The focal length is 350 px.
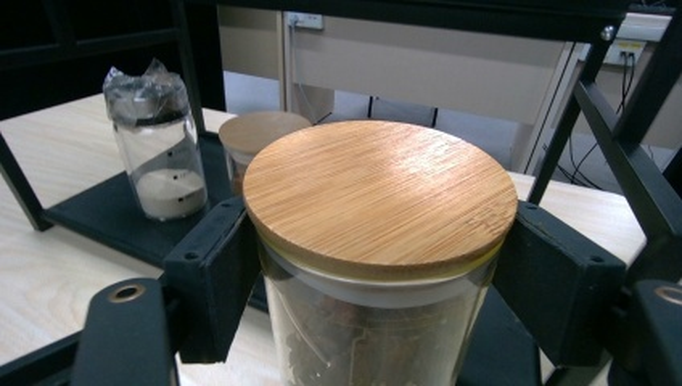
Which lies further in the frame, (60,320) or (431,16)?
(431,16)

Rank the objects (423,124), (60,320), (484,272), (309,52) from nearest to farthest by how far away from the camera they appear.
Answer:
(484,272) → (60,320) → (309,52) → (423,124)

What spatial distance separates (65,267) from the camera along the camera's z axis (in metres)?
0.26

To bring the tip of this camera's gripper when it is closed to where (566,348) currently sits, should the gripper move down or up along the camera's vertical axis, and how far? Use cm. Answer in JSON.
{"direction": "down", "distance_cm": 2.3}

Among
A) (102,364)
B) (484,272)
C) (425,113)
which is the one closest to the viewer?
(102,364)

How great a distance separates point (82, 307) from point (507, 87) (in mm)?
1556

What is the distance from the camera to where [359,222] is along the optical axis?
0.06m

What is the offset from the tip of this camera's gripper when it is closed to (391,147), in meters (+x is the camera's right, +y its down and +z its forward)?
(0.004, -0.018, -0.027)

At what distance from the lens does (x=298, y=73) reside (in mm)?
1721

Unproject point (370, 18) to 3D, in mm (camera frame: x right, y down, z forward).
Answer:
(25, -146, 292)

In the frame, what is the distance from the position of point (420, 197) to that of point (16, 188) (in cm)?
33.6

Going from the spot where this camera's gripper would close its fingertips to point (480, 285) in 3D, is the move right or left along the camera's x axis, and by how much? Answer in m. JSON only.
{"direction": "right", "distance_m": 0.019}

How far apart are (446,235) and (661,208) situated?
100mm

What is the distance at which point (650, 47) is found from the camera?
46.93 inches

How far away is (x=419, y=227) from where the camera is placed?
62 millimetres

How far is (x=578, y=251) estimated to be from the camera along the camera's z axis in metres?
0.07

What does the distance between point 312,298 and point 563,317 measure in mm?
48

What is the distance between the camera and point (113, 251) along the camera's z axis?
0.919 ft

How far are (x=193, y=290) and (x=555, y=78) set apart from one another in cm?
159.0

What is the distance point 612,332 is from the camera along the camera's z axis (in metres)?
0.06

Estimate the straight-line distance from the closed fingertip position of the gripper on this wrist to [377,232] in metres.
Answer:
0.05

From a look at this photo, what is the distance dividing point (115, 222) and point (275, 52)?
1.57 m

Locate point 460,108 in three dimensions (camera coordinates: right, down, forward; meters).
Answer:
(0.530, -0.373, 1.538)

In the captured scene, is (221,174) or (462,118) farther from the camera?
(462,118)

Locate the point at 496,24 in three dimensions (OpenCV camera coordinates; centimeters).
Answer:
(11.6, -12.5, 25.9)

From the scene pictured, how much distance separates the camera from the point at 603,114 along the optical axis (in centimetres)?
19.4

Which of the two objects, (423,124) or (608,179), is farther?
(423,124)
